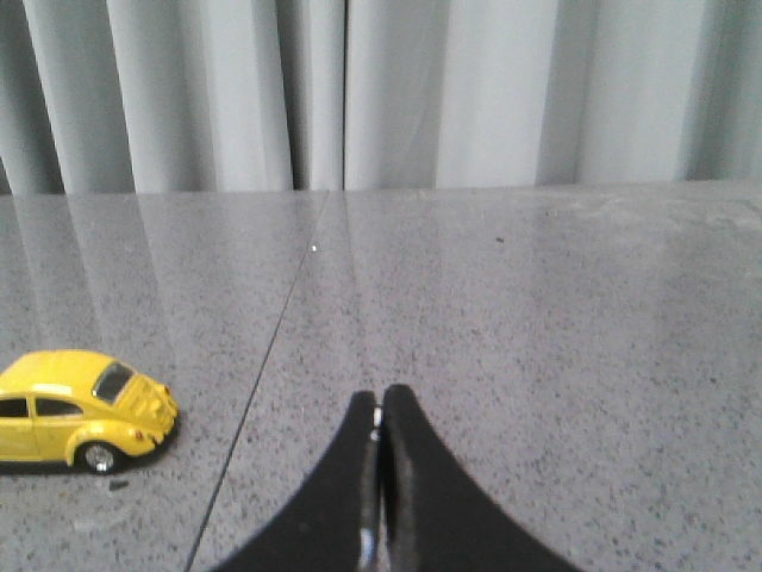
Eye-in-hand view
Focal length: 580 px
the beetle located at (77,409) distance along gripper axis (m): 0.11
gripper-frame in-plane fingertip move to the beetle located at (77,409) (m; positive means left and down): (0.13, 0.07)
